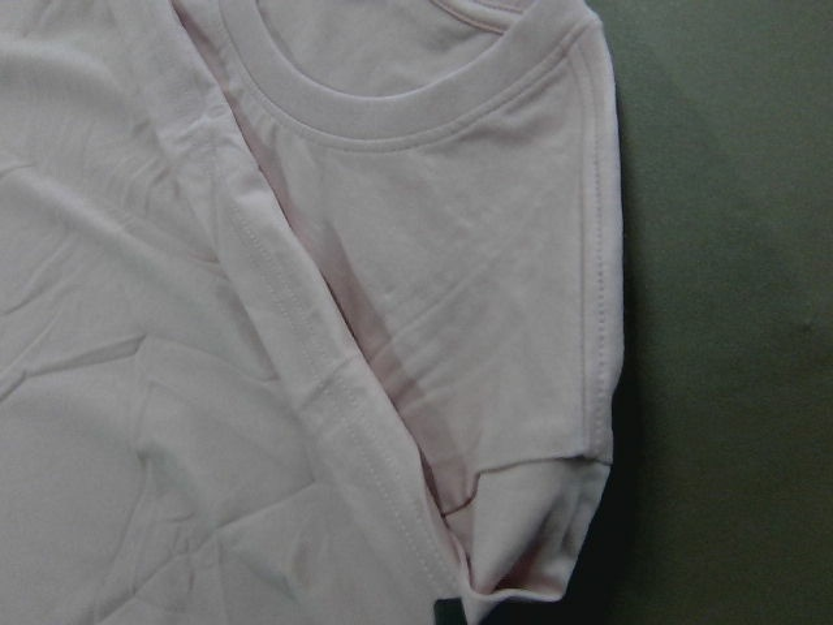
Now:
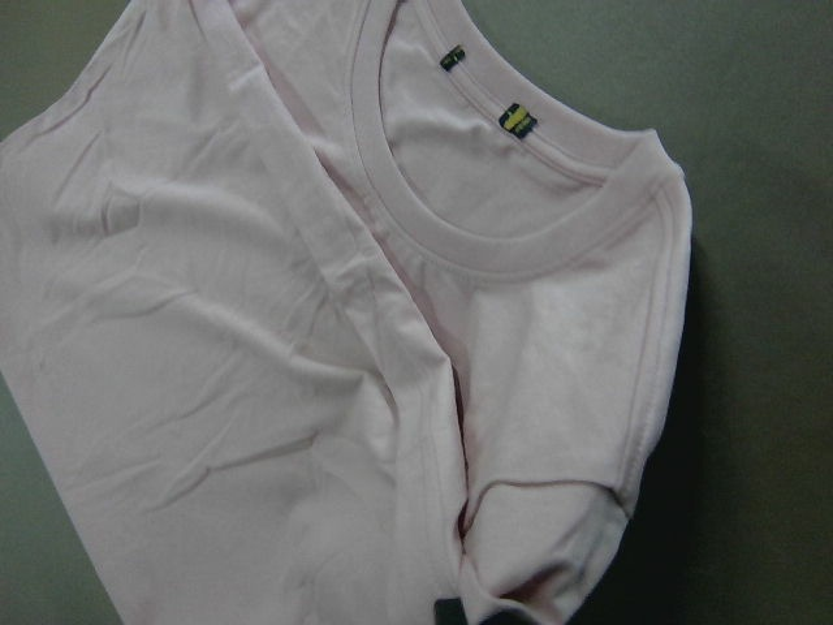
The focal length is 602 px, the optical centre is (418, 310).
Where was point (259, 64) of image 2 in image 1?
out of view
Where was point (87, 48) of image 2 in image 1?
out of view
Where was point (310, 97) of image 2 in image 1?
out of view
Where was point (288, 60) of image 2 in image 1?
out of view
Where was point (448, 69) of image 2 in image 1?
out of view
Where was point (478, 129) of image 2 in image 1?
out of view
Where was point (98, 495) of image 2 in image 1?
out of view
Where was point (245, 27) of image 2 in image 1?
out of view
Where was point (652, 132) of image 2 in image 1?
out of view
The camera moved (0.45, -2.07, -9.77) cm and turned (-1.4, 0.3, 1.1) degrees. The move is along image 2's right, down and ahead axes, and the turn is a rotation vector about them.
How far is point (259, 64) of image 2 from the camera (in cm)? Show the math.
In image 1: out of view, so can't triangulate
Estimated depth: about 34.6 cm
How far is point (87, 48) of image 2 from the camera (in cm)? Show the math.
In image 1: out of view, so can't triangulate
Estimated depth: about 40.5 cm
